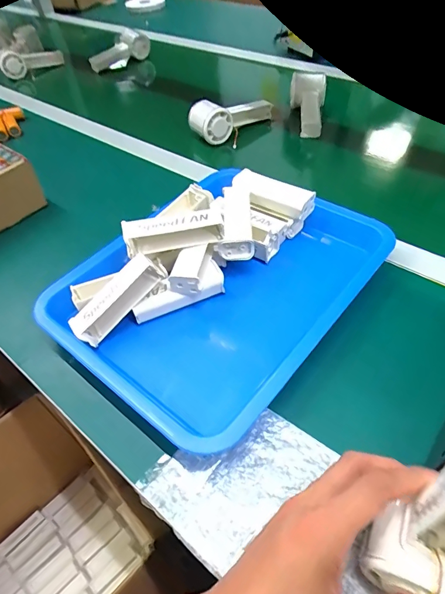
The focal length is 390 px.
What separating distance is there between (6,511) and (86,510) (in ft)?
0.562

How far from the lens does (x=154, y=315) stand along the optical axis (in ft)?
1.349

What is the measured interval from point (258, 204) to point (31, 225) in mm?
360

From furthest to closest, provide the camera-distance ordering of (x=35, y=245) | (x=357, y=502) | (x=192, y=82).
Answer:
(x=192, y=82), (x=35, y=245), (x=357, y=502)

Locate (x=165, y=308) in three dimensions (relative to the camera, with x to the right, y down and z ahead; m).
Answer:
(-0.059, 0.012, 0.411)

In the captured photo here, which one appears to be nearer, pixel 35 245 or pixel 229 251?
pixel 229 251

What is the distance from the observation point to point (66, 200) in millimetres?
646

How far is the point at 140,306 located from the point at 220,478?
0.608 feet

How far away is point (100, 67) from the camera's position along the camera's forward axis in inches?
42.11

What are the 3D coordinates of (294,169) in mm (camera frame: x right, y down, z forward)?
(224, -397, 1227)

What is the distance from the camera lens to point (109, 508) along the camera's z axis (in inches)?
35.24

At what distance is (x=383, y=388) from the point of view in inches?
15.08

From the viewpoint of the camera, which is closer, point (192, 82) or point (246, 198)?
point (246, 198)

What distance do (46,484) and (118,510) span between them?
170 millimetres

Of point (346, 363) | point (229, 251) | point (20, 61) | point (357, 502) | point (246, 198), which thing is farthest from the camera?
point (20, 61)

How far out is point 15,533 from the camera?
2.893 ft

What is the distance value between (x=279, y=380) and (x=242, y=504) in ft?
0.319

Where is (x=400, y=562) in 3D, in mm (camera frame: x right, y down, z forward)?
(101, 151, 224)

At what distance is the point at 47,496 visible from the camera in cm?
90.0

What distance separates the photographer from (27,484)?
2.691 ft

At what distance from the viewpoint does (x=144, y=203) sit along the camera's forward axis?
0.789 m

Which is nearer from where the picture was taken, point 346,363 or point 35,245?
point 346,363

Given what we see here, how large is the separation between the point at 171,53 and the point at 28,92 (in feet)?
1.498
